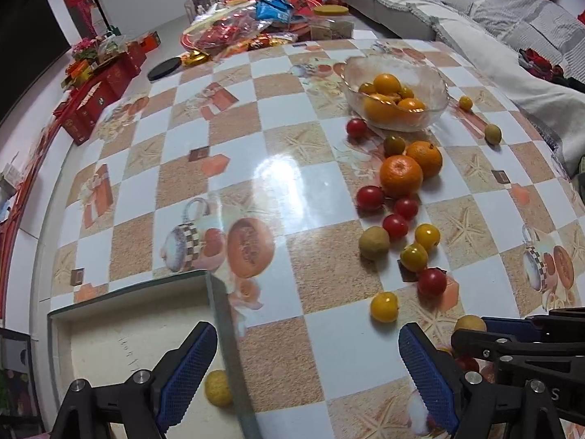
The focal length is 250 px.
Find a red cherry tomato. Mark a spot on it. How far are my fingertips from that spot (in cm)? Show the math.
Where the fingertips would meet: at (306, 321), depth ≈ 13.1 cm
Red cherry tomato: at (394, 224), depth ≈ 18.5 cm
Forward = object depth - fingertip depth = 18.5 - 13.1 = 5.4 cm
Right of the fingertips ≈ 6.7 cm
Down from the fingertips ≈ -5.8 cm
Distance = sqrt(forward^2 + right^2 + down^2) = sqrt(5.4^2 + 6.7^2 + (-5.8)^2) = 10.4 cm
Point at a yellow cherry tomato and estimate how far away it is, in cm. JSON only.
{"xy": [385, 303], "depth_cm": 16.4}
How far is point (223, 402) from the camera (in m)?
0.138
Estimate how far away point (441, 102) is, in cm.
21.5
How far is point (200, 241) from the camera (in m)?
0.207
